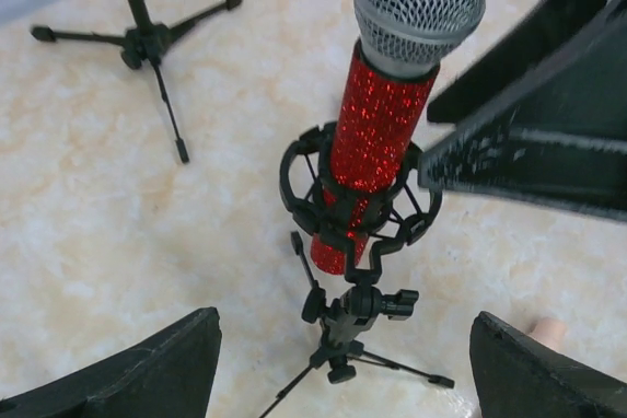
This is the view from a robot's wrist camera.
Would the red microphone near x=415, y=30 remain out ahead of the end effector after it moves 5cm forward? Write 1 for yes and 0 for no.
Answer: 1
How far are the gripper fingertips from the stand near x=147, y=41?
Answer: About 41.7cm.
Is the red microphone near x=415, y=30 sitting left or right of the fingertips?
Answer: Right.
